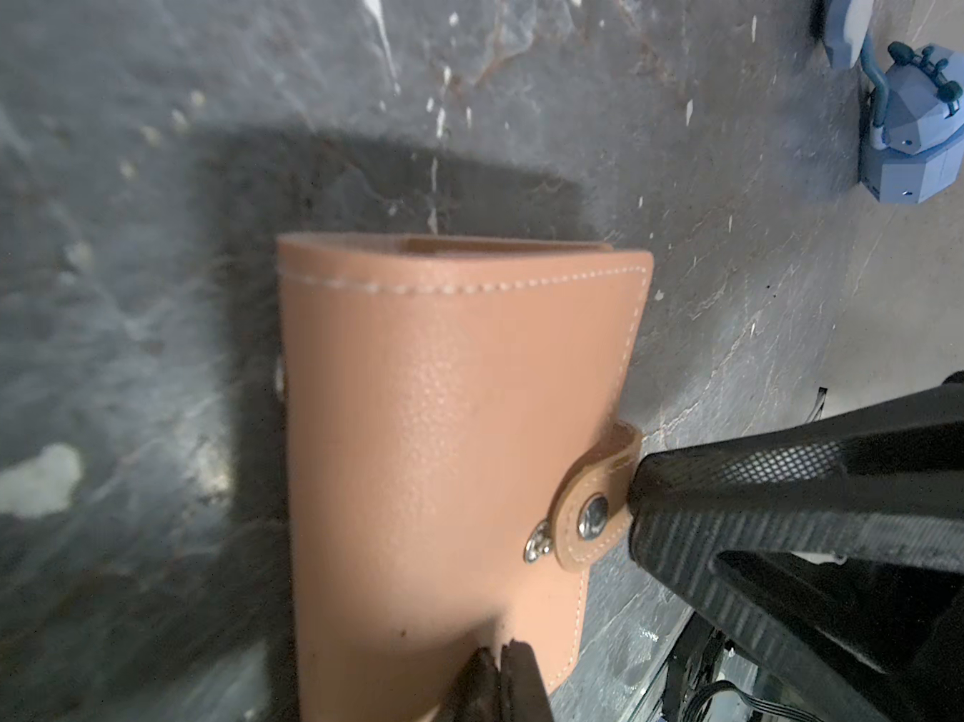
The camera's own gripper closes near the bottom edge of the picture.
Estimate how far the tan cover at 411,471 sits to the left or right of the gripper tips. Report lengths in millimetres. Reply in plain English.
Roughly 11 mm to the left for the tan cover at 411,471.

